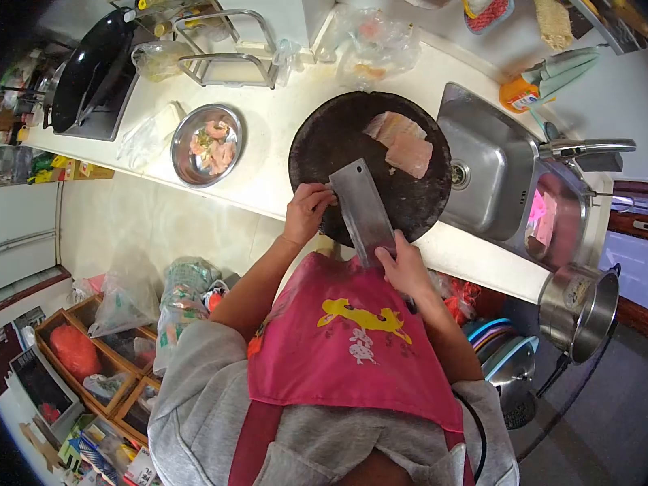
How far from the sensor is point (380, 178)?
0.519 m

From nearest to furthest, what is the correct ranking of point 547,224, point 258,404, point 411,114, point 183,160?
point 258,404 → point 411,114 → point 183,160 → point 547,224

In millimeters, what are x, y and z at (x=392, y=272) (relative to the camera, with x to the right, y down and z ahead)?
(120, 52, 423)

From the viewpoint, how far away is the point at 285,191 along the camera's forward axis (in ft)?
1.899

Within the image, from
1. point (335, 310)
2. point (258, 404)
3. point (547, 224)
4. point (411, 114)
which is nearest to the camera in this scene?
point (258, 404)

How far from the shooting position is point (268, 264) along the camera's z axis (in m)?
0.441

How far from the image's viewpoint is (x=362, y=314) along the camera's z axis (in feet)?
1.290

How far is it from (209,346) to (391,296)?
1.185ft

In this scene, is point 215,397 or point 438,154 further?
point 438,154

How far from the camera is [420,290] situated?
15.47 inches

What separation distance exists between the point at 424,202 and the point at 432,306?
0.241m

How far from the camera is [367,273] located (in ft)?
2.063

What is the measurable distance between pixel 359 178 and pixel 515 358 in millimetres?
984

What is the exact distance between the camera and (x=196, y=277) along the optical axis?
4.284ft

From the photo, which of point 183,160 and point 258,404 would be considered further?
point 183,160

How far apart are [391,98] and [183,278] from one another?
4.366ft

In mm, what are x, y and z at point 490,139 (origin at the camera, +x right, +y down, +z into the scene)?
(608, -392, 714)

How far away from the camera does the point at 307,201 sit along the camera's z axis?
0.473 metres

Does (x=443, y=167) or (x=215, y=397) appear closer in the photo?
(x=215, y=397)

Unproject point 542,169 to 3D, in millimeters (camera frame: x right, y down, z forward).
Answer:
(712, -253, 557)

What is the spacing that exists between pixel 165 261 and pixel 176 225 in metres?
0.262

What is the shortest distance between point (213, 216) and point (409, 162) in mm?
1349

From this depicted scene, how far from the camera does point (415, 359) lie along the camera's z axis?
0.303 m
